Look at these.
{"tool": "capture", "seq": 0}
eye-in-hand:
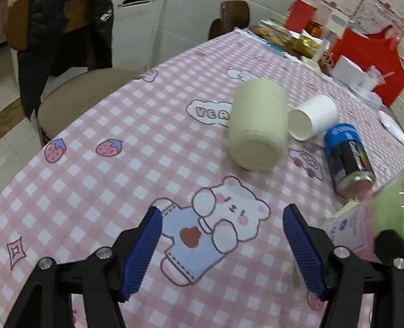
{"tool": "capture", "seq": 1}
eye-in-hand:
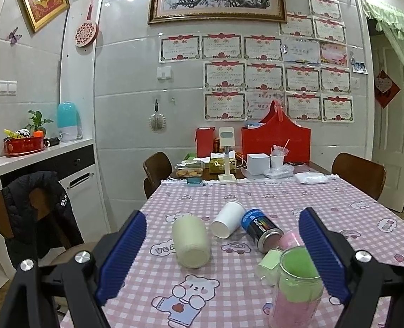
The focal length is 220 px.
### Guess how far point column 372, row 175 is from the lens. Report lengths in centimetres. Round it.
79 cm

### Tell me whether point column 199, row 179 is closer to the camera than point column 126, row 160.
Yes

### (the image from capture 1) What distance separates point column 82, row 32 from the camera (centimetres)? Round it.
126 cm

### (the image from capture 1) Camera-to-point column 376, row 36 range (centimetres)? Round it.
151 cm

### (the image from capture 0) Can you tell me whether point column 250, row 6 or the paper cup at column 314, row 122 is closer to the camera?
The paper cup at column 314, row 122

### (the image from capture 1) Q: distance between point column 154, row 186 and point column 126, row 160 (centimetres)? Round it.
69 cm

